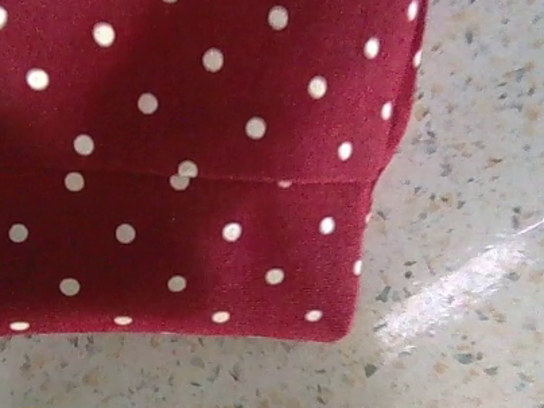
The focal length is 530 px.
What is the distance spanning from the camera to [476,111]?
122 mm

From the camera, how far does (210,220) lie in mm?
103

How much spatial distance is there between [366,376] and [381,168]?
0.047 metres

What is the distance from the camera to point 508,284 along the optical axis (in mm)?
125

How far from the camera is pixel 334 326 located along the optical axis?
0.363 ft

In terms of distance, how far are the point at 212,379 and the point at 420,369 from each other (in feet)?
0.159

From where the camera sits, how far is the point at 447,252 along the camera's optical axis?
0.400ft

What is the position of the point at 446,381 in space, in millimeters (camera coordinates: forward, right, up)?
(123, 41, -42)

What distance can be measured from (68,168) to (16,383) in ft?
0.163

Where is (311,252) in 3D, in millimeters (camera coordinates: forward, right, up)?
(107, 8, -10)

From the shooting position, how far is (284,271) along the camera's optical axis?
0.350 ft

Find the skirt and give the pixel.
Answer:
[108, 129]

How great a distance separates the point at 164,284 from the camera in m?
0.102

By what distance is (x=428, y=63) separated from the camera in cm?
12.0

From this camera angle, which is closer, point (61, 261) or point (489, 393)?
point (61, 261)

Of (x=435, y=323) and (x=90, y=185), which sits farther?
(x=435, y=323)

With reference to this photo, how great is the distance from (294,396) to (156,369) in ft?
0.105

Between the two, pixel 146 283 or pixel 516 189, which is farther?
pixel 516 189
